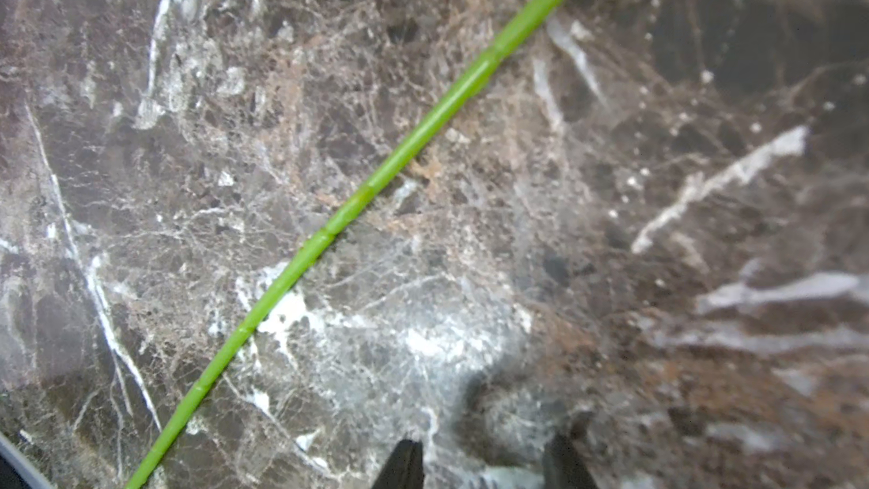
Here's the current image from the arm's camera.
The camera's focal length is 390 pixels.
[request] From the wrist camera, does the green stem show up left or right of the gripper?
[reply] Right
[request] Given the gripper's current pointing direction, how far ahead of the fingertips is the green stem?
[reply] 1.7 inches
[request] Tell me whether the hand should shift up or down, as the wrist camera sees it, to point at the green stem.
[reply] Up
